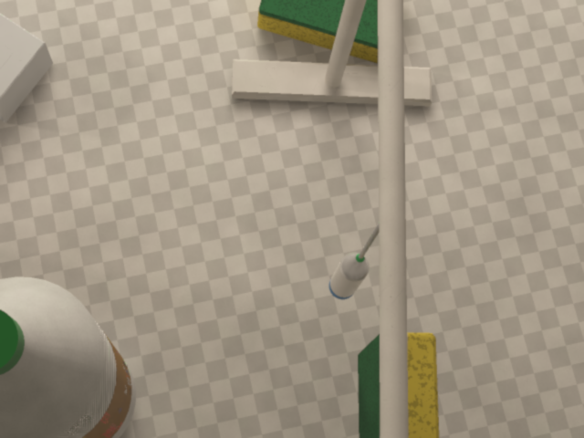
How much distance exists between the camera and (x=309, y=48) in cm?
84.4

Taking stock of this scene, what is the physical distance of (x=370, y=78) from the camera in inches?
32.60

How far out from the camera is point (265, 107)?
2.719ft

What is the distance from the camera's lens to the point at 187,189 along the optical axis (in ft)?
2.65

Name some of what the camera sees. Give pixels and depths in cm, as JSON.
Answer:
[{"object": "marker", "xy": [349, 276], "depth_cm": 65.0}]

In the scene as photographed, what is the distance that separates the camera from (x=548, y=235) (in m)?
0.82

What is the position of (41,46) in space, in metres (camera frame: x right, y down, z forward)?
(-0.190, -0.131, 0.785)

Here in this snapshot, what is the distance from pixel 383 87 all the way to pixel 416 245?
1.002ft

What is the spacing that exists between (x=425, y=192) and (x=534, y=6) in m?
0.19

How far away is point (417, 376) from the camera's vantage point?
0.52 meters

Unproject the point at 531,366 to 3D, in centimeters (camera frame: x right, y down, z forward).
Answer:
(18.3, 11.3, 79.1)

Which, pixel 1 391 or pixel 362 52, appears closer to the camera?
pixel 1 391

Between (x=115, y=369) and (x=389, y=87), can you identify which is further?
(x=115, y=369)

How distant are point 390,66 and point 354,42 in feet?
1.00

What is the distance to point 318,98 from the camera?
823mm

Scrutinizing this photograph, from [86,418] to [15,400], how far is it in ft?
0.22

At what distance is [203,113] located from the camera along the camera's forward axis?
32.42 inches

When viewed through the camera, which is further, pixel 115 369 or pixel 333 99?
pixel 333 99
